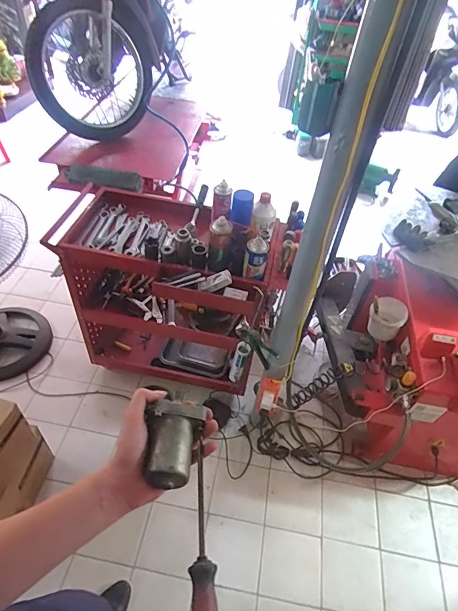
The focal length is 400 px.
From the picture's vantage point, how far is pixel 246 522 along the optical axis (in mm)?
1337

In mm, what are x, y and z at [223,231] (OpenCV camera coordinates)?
(-15, -200, 1075)

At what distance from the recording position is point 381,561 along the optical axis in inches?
50.97

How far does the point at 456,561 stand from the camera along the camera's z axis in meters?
1.295

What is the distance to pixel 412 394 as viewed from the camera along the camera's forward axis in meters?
1.191

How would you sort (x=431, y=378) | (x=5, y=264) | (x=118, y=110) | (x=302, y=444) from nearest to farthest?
(x=431, y=378), (x=5, y=264), (x=302, y=444), (x=118, y=110)

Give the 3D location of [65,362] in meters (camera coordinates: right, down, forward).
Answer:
(-0.668, 0.232, 1.619)

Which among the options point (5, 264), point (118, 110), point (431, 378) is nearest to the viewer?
point (431, 378)

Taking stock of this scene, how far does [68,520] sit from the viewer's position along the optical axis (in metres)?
0.412

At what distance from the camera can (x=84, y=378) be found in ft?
5.216

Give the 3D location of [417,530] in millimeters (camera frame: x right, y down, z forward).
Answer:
(649, 775, 1360)

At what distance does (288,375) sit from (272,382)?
58mm

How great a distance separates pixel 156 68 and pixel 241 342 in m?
1.247

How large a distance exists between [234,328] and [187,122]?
106.6 centimetres

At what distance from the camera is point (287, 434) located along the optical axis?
1.553m

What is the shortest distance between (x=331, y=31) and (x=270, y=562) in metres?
2.695

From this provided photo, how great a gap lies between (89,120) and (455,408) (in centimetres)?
171.2

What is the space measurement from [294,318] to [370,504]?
0.802 m

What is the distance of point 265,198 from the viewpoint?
45.40 inches

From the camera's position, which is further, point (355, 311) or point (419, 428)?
point (355, 311)

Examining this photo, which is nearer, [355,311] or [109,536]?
[109,536]

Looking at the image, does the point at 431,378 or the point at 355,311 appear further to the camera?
the point at 355,311

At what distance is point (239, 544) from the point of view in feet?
4.223
